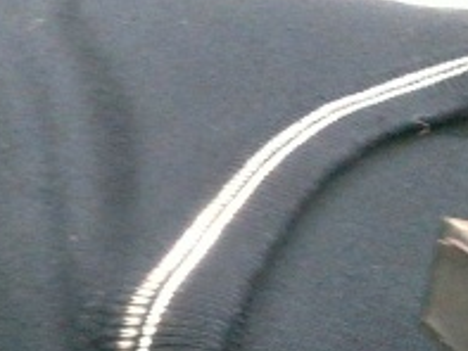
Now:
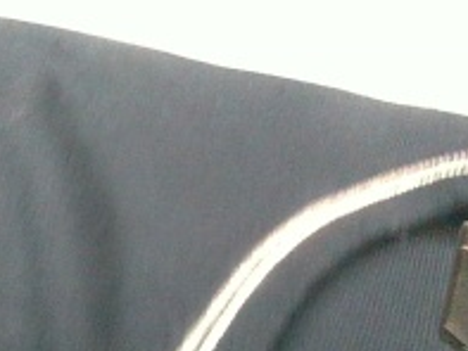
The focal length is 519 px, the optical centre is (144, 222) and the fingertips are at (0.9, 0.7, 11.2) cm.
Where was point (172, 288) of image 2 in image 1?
[184, 178]
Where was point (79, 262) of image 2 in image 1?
[94, 155]
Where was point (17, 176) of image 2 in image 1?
[34, 82]
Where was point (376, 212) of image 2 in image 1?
[396, 107]
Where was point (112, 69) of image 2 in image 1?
out of view
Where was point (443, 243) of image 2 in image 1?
[463, 137]
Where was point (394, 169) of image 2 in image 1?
[417, 66]
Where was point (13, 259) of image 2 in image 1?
[30, 154]
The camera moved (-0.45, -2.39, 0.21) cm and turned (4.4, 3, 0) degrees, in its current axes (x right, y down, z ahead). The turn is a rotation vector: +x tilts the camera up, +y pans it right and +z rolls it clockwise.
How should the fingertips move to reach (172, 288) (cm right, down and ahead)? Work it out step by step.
Match in image 1: (184, 178)
Lens distortion: small
Without the rotation = (184, 178) rotated by (-4.4, -3, 0) degrees = (157, 218)
Shift in y = 218 - 288 = -70 px
Pixels from centre = 218 - 222 = -4 px
Depth = (focal length · move down - pixels from centre · move ahead) / shift = (519 · (-2.39) - (-4) · 0.21) / (-70) = (-1240.41 - (-0.84)) / (-70) = -1239.57 / (-70) = 17.7 cm
Right of the camera = (x - centre x) · depth / focal length = (172 - 144) · 17.7 / 519 = 1.0 cm
Down from the camera = (y - centre y) · depth / focal length = (288 - 222) · 17.7 / 519 = 2.3 cm
From the fingertips = (right, down, depth) - fingertips = (1.0, 2.3, 17.7) - (0.9, 0.7, 11.2) = (0.1, 1.6, 6.5) cm
Between the fingers? no
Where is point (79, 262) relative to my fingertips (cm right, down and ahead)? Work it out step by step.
Match in image 1: (94, 155)
Lens distortion: small
Without the rotation = (94, 155) rotated by (-4.4, -3, 0) degrees = (67, 195)
Shift in y = 195 - 262 = -67 px
Pixels from centre = 195 - 222 = -27 px
Depth = (focal length · move down - pixels from centre · move ahead) / shift = (519 · (-2.39) - (-27) · 0.21) / (-67) = (-1240.41 - (-5.67)) / (-67) = -1234.74 / (-67) = 18.4 cm
Right of the camera = (x - centre x) · depth / focal length = (79 - 144) · 18.4 / 519 = -2.3 cm
Down from the camera = (y - centre y) · depth / focal length = (262 - 222) · 18.4 / 519 = 1.4 cm
From the fingertips = (right, down, depth) - fingertips = (-2.3, 1.4, 18.4) - (0.9, 0.7, 11.2) = (-3.2, 0.7, 7.2) cm
Between the fingers? no
